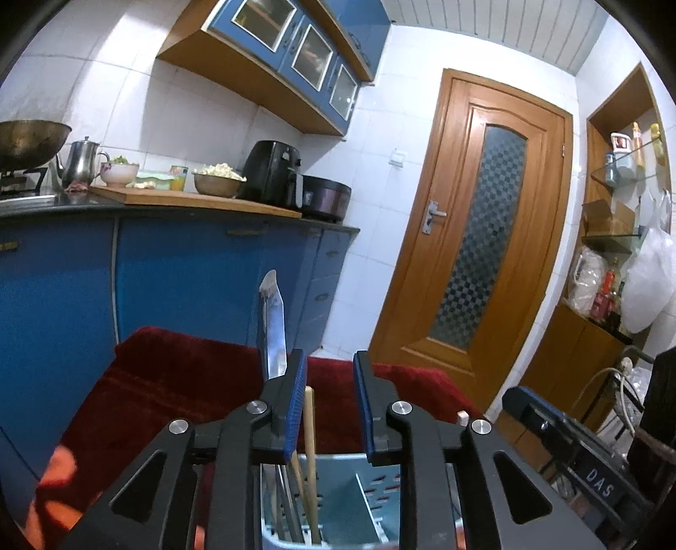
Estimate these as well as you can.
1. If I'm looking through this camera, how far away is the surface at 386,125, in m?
1.261
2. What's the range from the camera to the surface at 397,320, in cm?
143.5
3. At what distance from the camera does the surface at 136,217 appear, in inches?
14.5
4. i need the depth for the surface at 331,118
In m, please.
1.141
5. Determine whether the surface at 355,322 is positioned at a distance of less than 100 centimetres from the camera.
No
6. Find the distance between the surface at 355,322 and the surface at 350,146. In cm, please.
104.6
